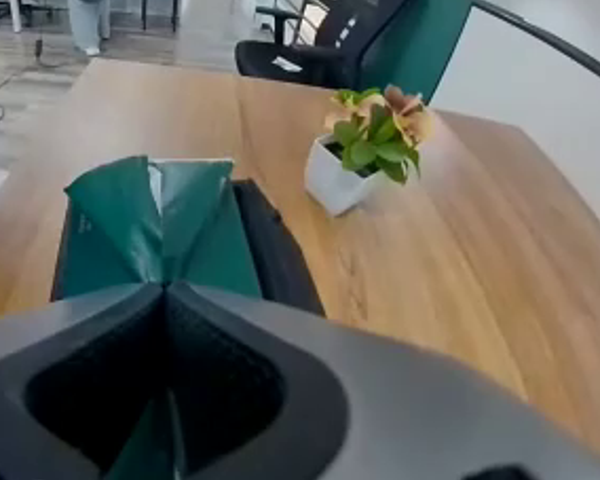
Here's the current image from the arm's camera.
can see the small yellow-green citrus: N
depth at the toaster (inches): no toaster in this image
